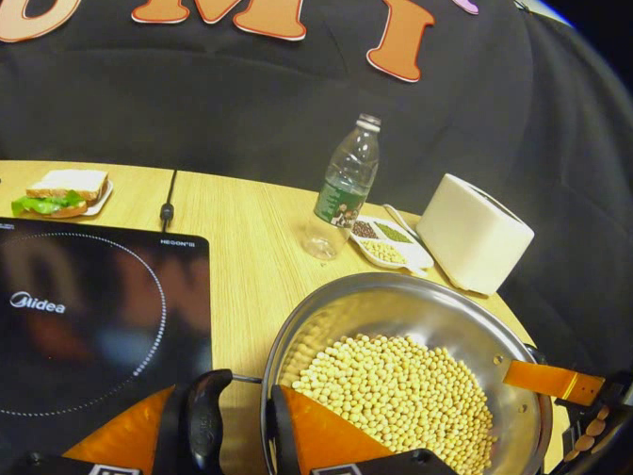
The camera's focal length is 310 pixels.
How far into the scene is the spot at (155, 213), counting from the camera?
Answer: 38.5 centimeters
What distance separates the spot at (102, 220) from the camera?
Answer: 32.6 centimeters
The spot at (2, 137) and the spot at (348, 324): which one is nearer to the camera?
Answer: the spot at (348, 324)
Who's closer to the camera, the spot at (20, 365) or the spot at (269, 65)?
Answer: the spot at (20, 365)
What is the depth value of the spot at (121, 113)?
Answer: 49.7 centimeters
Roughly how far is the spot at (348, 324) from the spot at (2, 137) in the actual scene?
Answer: 86.7 centimeters
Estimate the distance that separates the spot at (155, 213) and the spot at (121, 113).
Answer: 34.0 centimeters
